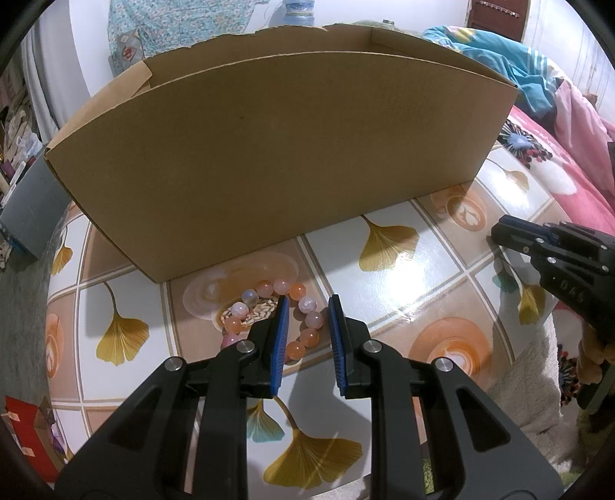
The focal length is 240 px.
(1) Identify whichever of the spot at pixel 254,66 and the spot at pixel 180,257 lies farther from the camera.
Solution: the spot at pixel 180,257
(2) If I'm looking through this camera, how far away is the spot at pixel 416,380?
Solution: 6.3 cm
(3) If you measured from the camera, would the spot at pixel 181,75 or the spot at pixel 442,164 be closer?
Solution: the spot at pixel 442,164
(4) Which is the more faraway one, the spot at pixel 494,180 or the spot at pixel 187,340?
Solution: the spot at pixel 494,180
